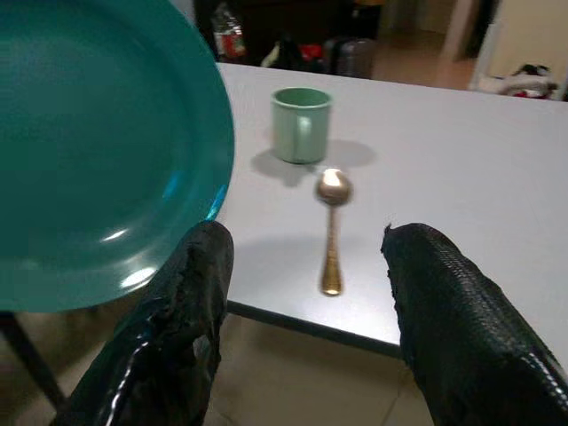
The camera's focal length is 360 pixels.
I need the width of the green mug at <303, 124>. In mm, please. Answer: 73
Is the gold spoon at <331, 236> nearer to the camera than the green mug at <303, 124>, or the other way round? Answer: gold spoon
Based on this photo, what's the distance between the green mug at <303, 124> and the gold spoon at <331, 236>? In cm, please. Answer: 15.6
